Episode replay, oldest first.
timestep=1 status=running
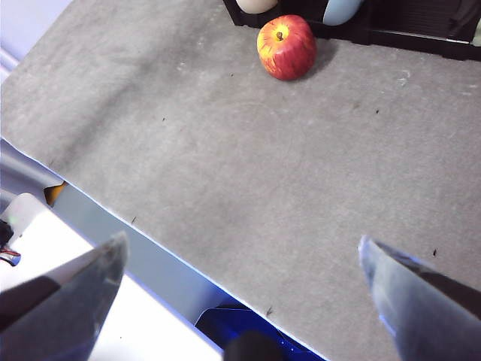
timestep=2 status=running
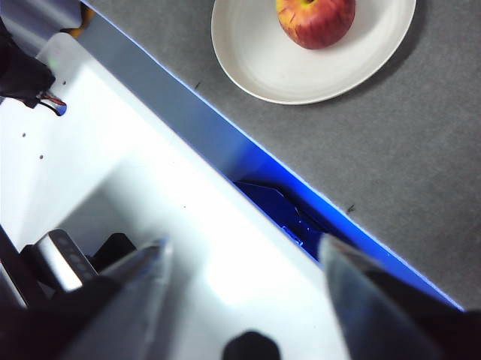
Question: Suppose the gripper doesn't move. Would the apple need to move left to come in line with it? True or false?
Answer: true

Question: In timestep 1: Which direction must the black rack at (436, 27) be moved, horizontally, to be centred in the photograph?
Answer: left

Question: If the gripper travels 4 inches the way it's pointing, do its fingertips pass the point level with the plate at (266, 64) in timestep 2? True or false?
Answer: false

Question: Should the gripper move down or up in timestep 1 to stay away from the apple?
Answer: down

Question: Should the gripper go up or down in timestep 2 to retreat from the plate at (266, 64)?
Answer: down

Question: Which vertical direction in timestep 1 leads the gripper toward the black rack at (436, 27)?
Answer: up

